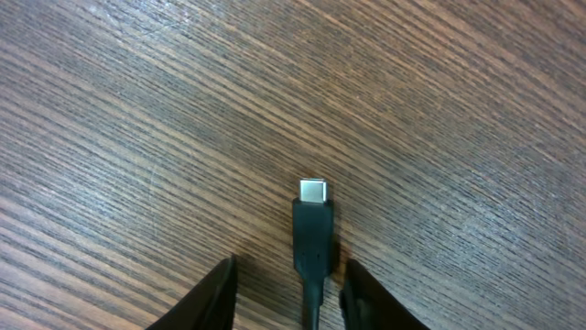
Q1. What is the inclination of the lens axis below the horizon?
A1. 77°

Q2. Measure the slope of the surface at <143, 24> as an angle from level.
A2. 0°

